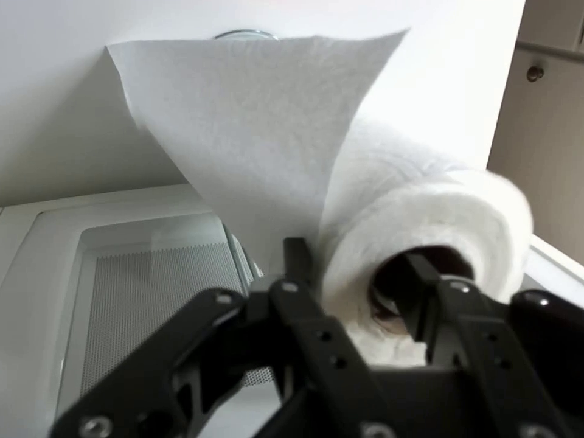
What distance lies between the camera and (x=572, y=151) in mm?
821

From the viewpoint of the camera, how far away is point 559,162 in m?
0.85

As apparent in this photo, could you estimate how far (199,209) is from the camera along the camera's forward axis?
0.36 m

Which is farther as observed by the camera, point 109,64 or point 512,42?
point 512,42

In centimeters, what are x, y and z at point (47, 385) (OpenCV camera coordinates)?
(-11.6, 7.9, 20.4)

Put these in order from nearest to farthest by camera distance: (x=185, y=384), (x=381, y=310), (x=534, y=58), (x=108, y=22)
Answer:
(x=185, y=384), (x=381, y=310), (x=108, y=22), (x=534, y=58)

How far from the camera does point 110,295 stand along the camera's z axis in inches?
11.02

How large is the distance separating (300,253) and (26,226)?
274 millimetres

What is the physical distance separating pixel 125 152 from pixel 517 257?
0.34 metres

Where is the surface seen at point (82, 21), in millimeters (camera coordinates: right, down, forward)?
(-163, -153, 337)

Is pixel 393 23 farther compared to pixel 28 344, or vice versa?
pixel 393 23

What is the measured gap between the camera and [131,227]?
1.121 feet

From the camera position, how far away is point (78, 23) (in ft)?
1.11

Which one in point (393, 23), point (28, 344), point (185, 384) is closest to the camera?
point (185, 384)

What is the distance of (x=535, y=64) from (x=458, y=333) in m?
0.93

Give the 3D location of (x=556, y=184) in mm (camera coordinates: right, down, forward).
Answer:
(487, -63, 859)

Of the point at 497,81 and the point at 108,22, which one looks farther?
the point at 497,81

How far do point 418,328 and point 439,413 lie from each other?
5.4cm

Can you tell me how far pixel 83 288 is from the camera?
284 mm

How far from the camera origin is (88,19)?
1.108 feet

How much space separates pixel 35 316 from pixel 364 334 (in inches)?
7.49

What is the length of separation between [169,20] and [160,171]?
5.19 inches

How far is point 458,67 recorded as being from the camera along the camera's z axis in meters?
0.46
